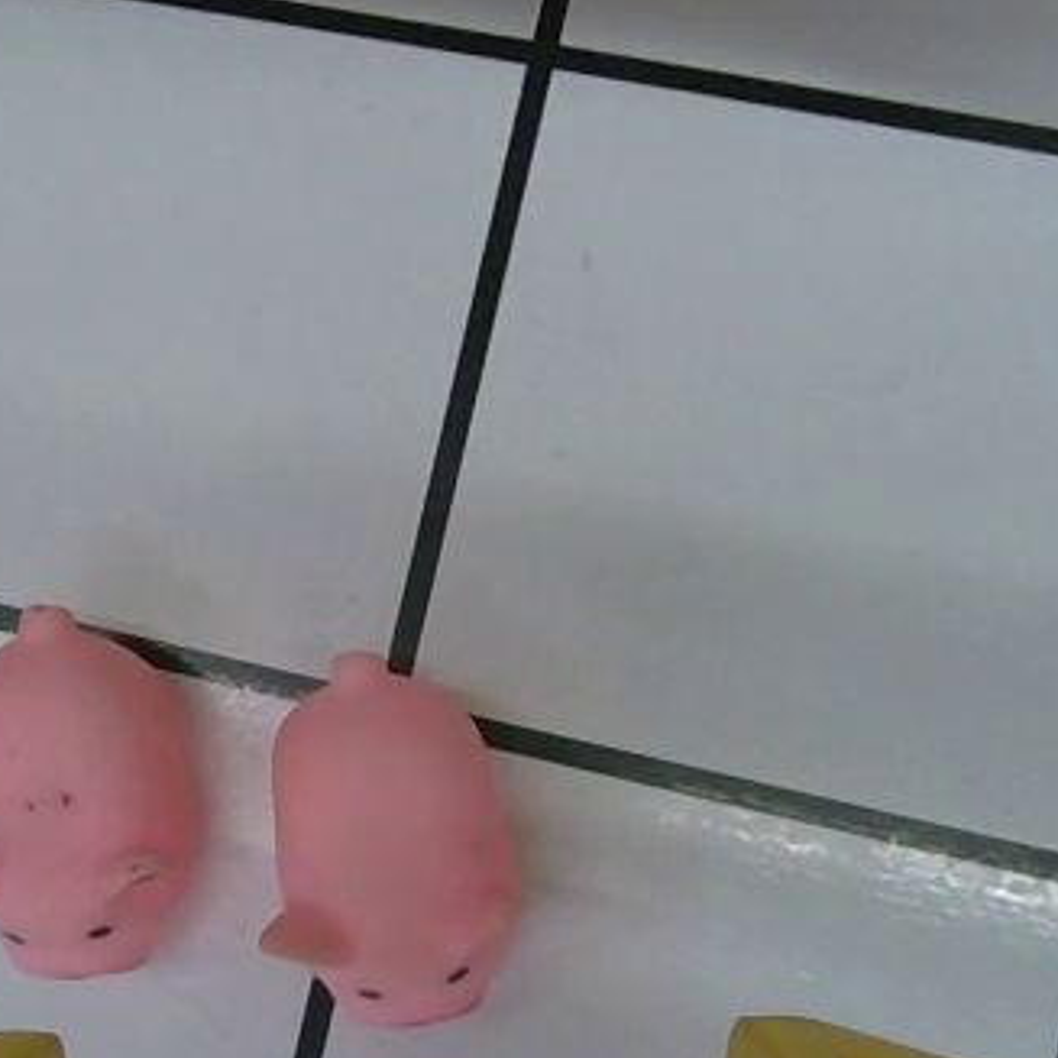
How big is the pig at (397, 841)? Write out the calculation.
Physical span ~ 4.4 cm
Endpoints: (385, 1027), (409, 678)
Span in the image = sqrt((409 - 385)**2 + (1027 - 678)**2) = 350 px
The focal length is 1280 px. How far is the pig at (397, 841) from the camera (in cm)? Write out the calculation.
Distance from the camera = focal length * physical span / span in the image = 1280 * 4.4 / 350 = 16.1 cm
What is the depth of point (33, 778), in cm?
16.3
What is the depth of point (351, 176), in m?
0.19
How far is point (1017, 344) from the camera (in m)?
0.18
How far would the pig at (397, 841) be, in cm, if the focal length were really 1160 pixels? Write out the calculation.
Distance from the camera = focal length * physical span / span in the image = 1160 * 4.4 / 350 = 14.6 cm
